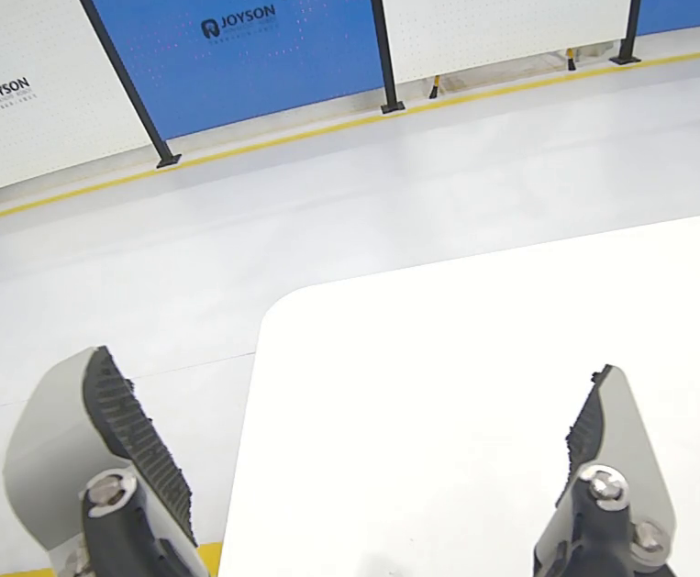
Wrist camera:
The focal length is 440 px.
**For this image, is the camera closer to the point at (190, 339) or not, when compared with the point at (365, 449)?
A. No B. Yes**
A

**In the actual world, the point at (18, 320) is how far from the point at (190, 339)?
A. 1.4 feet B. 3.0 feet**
B

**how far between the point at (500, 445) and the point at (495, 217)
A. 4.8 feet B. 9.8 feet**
A

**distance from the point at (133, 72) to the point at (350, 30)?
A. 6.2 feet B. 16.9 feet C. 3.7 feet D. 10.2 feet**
C

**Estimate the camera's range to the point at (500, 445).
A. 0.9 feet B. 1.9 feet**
A

